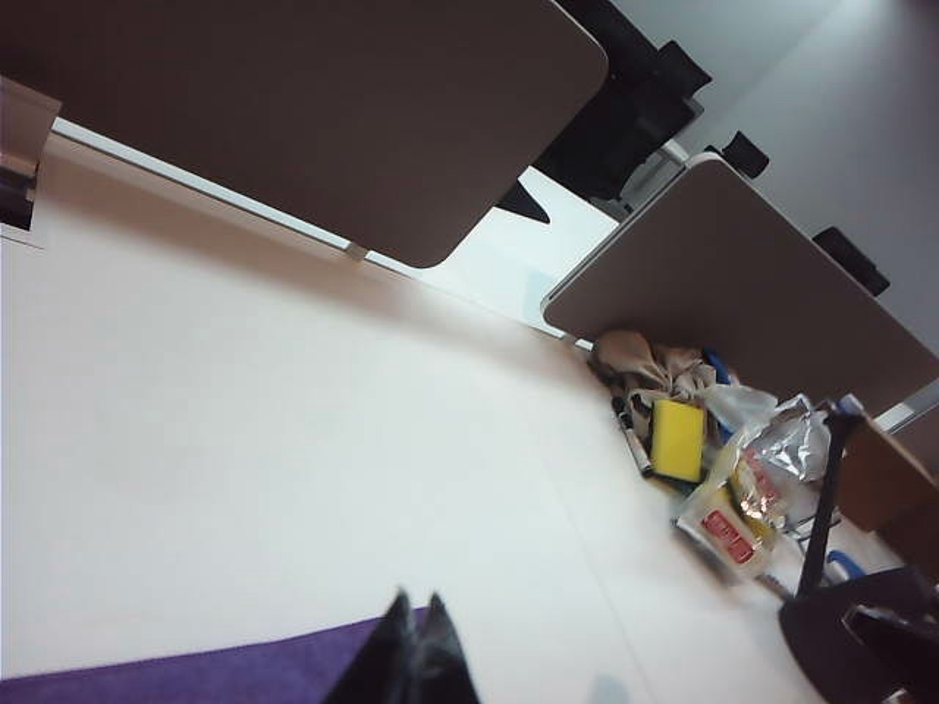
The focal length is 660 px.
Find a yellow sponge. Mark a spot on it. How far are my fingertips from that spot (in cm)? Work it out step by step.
Where the fingertips would meet: at (416, 620), depth ≈ 9.5 cm
Yellow sponge: at (677, 421), depth ≈ 92.5 cm
Ahead = object depth - fingertip depth = 92.5 - 9.5 = 83.0 cm
Right of the fingertips ≈ 28.0 cm
Down from the fingertips ≈ 5.6 cm
Total distance = √(ahead² + right² + down²) = √(83.0² + 28.0² + 5.6²) = 87.8 cm
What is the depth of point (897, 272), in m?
3.954
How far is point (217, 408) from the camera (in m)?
0.492
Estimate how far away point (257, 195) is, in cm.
66.2
